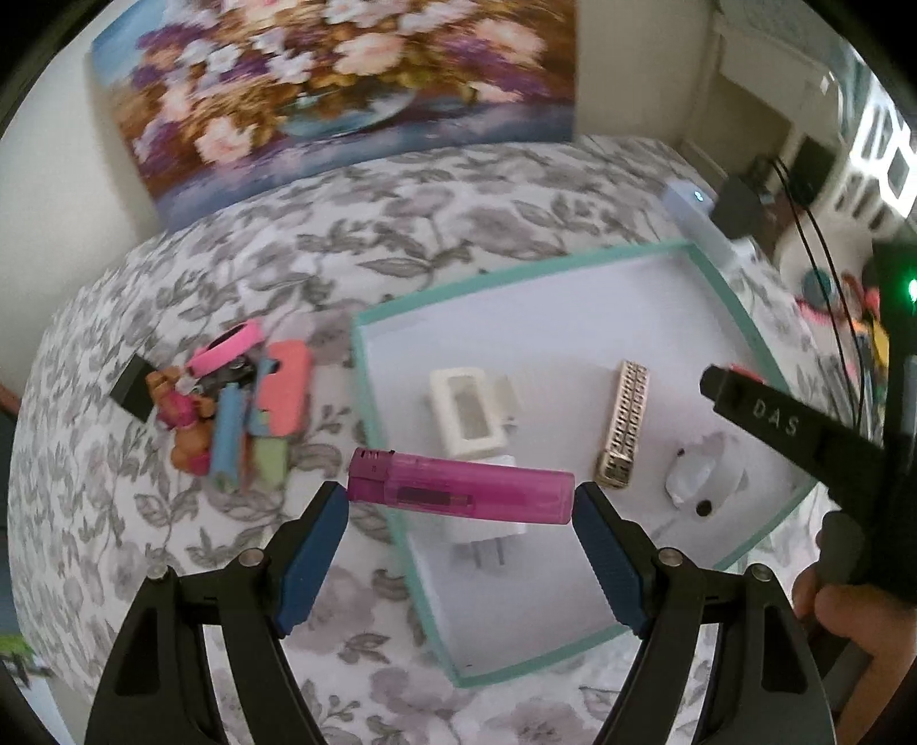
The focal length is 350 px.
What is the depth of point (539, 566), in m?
0.178
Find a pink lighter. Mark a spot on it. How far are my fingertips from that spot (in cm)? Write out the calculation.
Where the fingertips would meet: pixel (456, 485), depth ≈ 13.1 cm
Pink lighter: pixel (380, 477), depth ≈ 11.5 cm
Ahead = object depth − fingertip depth = 11.5 − 13.1 = -1.6 cm
Right of the fingertips ≈ -2.6 cm
Down from the fingertips ≈ -0.6 cm
Total distance = √(ahead² + right² + down²) = √((-1.6)² + (-2.6)² + (-0.6)²) = 3.1 cm
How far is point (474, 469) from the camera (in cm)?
11.8
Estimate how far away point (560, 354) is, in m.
0.230
